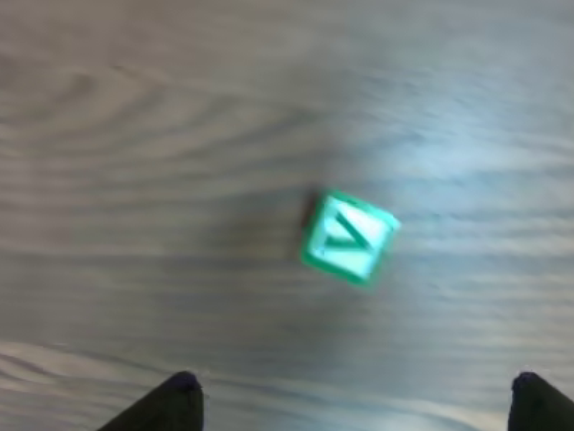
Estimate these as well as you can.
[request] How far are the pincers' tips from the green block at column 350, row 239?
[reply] 3.4 inches
